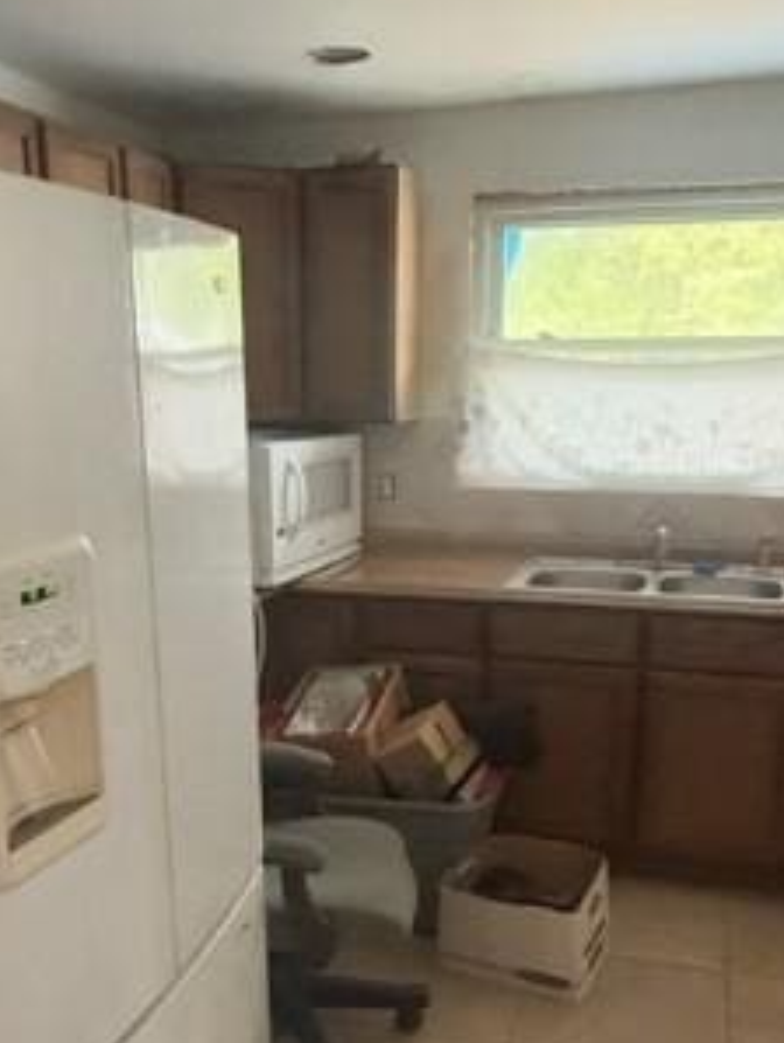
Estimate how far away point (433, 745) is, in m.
2.793
